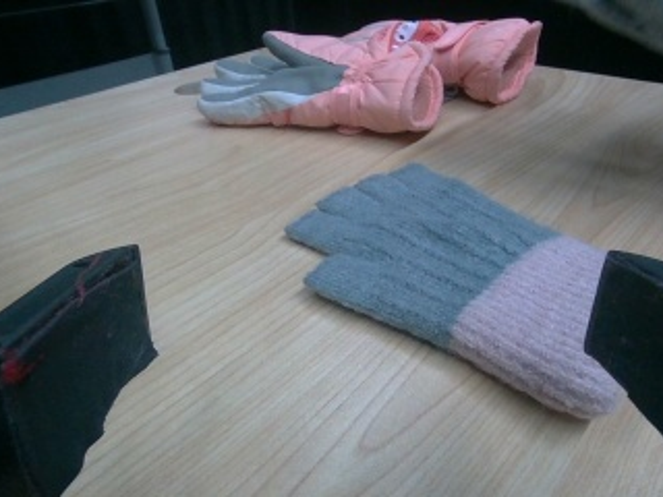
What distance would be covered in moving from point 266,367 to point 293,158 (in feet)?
0.593

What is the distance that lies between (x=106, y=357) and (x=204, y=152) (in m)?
0.272

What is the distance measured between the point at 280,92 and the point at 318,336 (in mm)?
225

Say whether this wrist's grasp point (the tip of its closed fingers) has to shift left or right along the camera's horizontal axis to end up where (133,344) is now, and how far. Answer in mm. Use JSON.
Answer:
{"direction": "left", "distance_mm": 47}

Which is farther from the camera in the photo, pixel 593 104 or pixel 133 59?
pixel 133 59

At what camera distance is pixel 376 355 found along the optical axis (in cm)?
16.6

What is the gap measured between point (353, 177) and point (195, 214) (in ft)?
0.322

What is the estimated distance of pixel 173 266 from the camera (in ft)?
0.713

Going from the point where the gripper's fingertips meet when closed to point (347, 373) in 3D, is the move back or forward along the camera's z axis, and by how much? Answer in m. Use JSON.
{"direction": "forward", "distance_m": 0.046}

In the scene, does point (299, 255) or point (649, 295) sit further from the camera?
point (299, 255)

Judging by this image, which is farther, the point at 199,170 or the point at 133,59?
the point at 133,59

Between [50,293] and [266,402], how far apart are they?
96 millimetres

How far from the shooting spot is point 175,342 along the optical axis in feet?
0.577

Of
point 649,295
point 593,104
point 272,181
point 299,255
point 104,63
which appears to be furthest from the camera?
point 104,63

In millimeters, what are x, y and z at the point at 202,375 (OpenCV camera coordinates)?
(-47, 46, 162)

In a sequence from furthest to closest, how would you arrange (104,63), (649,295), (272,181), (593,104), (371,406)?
(104,63) → (593,104) → (272,181) → (371,406) → (649,295)

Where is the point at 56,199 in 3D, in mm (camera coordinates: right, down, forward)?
(-174, -31, 281)

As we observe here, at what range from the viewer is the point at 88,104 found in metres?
0.445

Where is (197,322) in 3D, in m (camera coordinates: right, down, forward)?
(-0.055, 0.030, 0.185)

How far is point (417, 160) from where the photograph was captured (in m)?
0.297

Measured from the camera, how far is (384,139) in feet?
1.073

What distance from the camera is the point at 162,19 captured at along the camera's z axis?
4.256ft

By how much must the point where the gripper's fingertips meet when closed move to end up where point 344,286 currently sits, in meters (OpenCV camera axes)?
(-0.003, 0.008, 0.069)

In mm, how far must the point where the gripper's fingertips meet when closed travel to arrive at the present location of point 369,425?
57

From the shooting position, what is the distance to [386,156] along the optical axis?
0.304 metres

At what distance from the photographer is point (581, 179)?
0.264m

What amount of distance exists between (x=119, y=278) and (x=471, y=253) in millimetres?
148
